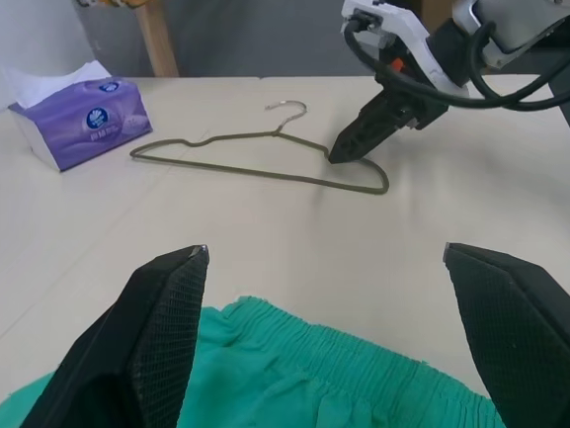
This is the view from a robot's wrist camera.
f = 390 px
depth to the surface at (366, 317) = 0.227 m
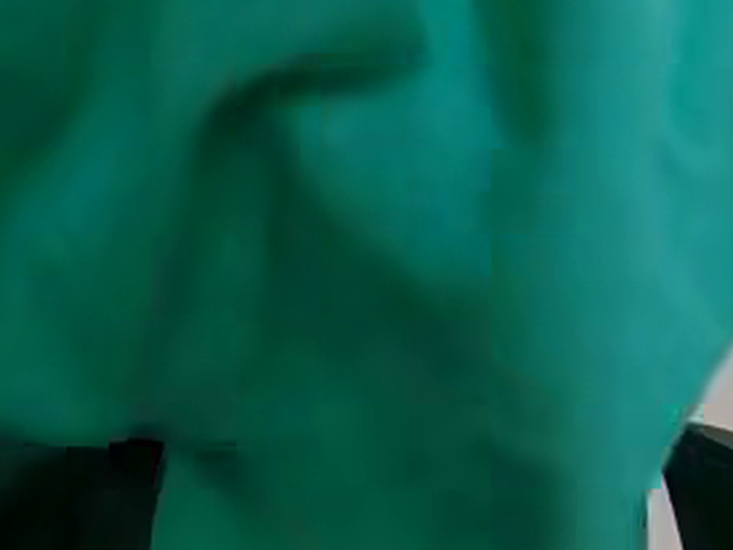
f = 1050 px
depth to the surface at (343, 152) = 0.071 m
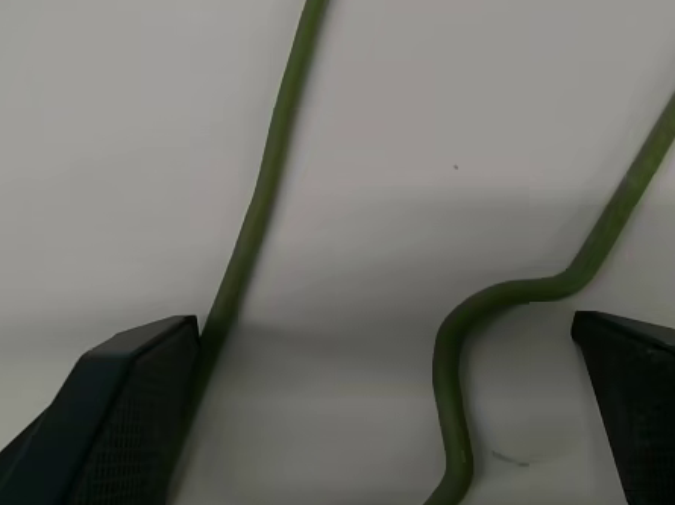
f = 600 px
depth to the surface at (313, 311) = 0.101 m
